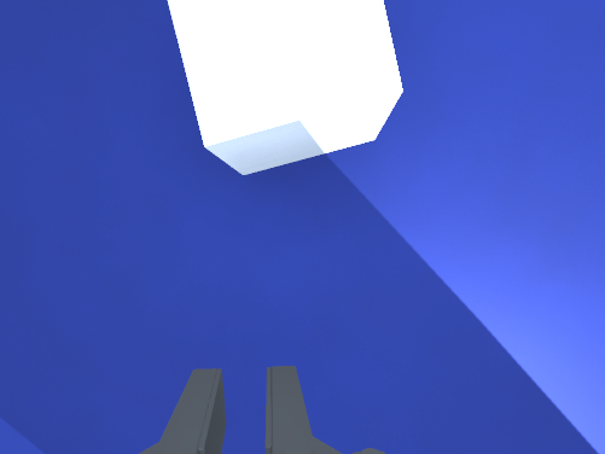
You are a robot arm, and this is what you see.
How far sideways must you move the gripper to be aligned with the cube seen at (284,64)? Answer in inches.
right by 0.4in
